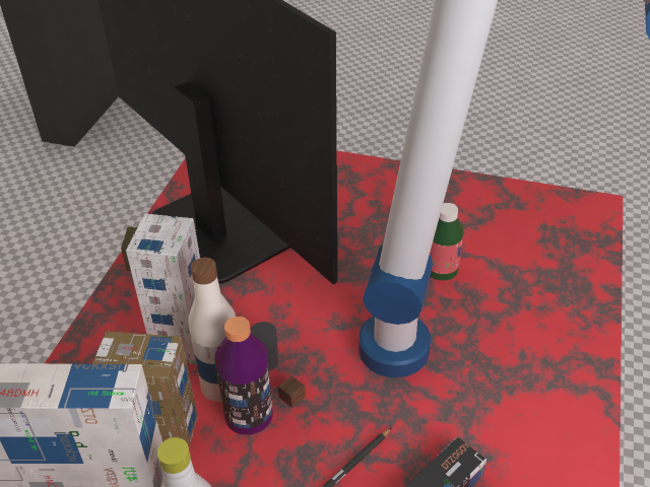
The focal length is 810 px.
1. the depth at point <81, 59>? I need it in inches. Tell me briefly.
109.6 inches from the camera.
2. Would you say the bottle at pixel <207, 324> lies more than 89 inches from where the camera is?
No
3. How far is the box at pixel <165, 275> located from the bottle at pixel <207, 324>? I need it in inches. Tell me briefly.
It comes to 3.5 inches.
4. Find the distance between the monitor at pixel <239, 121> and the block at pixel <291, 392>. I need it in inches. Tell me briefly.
About 15.0 inches.
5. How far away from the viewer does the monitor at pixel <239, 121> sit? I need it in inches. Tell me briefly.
The monitor at pixel <239, 121> sits about 44.5 inches away.
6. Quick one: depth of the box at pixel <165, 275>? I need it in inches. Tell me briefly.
Looks like 41.3 inches.
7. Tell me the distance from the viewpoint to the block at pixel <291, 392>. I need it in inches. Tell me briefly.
Roughly 43.1 inches from the viewpoint.
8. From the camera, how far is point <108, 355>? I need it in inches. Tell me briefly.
About 38.1 inches from the camera.
